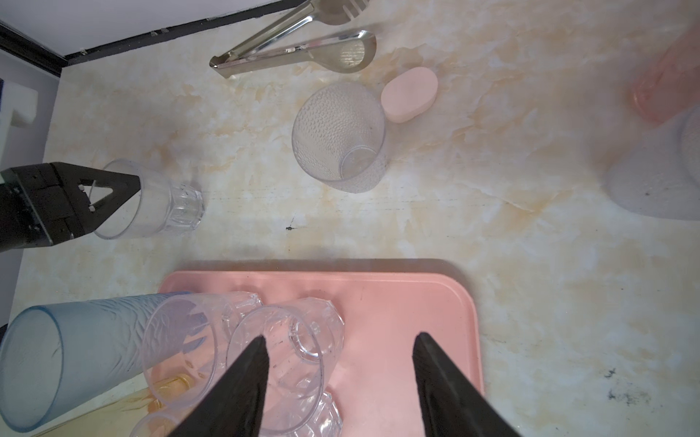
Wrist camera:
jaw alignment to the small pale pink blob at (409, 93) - 7 cm to the right, then 7 cm up
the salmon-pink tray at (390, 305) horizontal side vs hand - right
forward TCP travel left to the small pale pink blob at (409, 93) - 21 cm
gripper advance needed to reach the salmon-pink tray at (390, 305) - 12 cm
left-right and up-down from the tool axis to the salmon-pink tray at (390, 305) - 5 cm to the right, then 11 cm down
